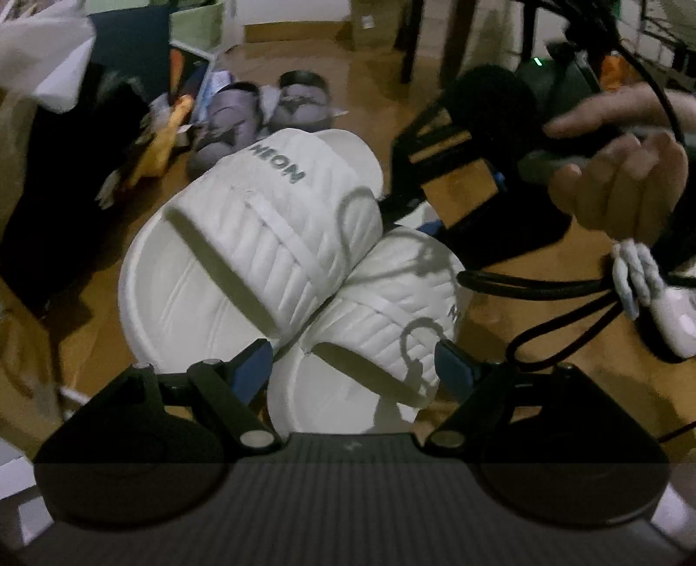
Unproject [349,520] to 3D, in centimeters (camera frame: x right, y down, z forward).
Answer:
(0.0, 3.8, 4.0)

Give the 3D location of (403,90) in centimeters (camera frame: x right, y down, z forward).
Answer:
(14.7, -50.9, 78.7)

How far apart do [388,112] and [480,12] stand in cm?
100.7

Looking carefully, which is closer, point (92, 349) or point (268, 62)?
point (92, 349)

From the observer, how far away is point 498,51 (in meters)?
1.110

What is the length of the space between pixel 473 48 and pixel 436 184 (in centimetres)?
120.2

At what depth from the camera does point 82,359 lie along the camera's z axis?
0.232 meters

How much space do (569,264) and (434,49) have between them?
1.287m

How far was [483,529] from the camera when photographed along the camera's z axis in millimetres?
36

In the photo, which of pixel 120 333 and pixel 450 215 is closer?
pixel 120 333

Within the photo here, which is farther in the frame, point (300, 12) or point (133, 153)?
point (300, 12)

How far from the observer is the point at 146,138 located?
14.09 inches

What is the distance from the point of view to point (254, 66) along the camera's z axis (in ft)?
3.052

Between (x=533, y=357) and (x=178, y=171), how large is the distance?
551 millimetres

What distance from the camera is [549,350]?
272 millimetres

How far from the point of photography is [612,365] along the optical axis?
259 mm

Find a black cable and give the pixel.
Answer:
(544, 288)

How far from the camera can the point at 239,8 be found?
3.906ft
